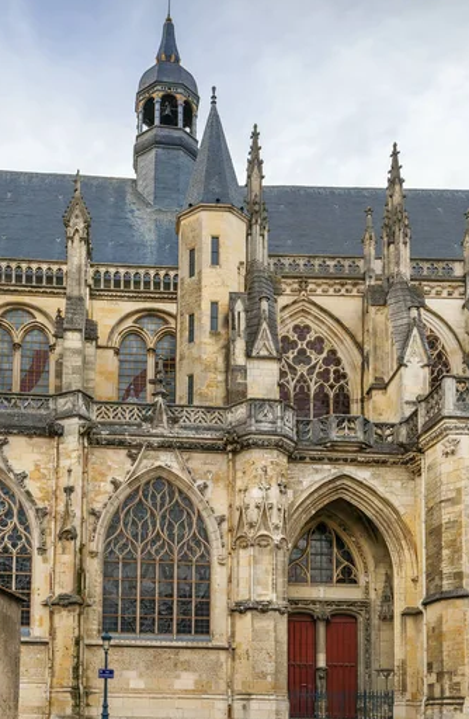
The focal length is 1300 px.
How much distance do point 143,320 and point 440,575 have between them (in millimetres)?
13065

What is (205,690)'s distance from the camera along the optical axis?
28.3 m

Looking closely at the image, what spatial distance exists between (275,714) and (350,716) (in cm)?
338

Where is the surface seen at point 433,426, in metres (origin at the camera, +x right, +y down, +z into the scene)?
(4.33, 1.45, 28.41)

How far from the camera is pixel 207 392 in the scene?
32198 millimetres

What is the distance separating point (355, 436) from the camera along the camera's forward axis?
98.6 feet

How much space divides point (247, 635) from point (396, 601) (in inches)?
158

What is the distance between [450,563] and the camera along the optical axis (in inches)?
1080

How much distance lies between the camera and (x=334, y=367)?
122 feet

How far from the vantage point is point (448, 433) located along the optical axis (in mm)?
27884

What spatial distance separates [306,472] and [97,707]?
701cm

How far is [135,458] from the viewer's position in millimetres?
29292

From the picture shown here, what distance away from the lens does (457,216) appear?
42.3 meters

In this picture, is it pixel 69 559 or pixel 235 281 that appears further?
pixel 235 281

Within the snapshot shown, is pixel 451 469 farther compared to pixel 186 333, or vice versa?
pixel 186 333

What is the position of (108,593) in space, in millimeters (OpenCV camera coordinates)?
(-2791, 5192, 28978)

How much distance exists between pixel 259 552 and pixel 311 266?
12.0 m

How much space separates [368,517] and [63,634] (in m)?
7.59

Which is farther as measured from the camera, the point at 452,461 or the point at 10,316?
the point at 10,316

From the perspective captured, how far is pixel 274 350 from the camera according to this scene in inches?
1204

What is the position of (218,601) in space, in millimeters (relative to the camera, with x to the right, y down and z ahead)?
(-358, 5374, 28945)
